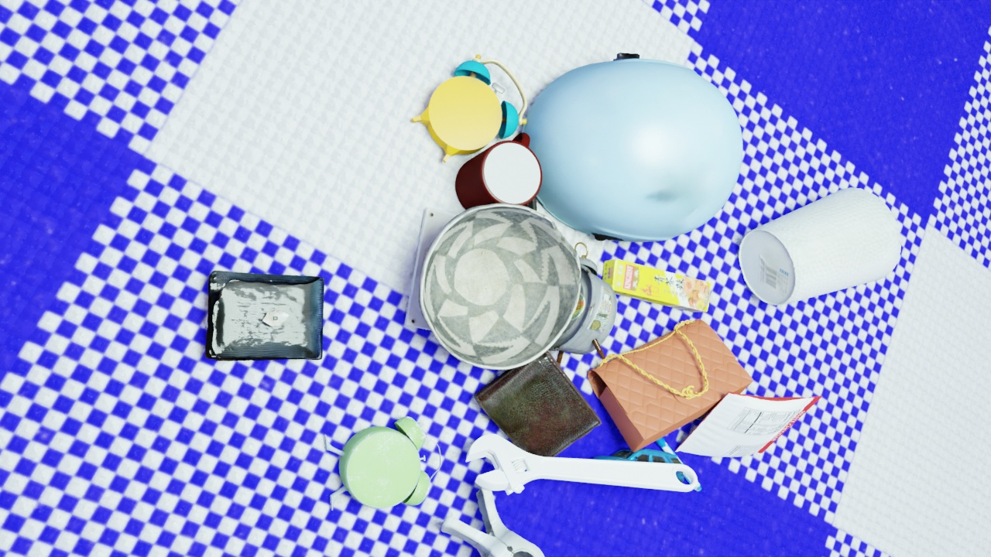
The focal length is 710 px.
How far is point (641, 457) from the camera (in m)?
0.844
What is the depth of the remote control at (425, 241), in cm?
80.2
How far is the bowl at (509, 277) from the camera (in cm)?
77.6
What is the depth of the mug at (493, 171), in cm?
80.2
